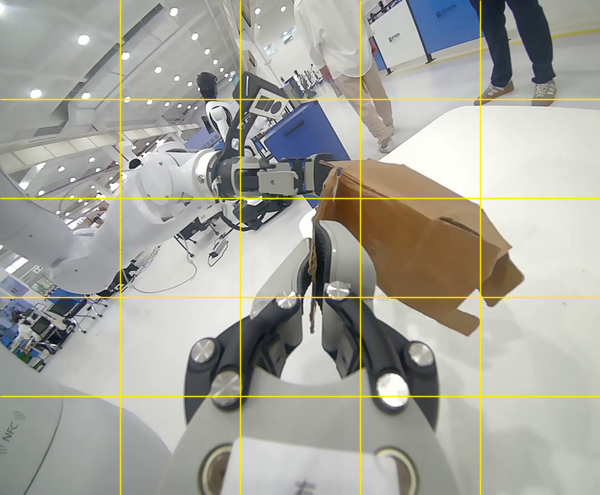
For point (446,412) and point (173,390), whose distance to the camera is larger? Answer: Point (173,390)
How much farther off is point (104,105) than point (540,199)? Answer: 15.3 ft
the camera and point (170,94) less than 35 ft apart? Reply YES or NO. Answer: YES
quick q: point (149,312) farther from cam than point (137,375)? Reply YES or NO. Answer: YES
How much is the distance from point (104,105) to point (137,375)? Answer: 20.9 ft
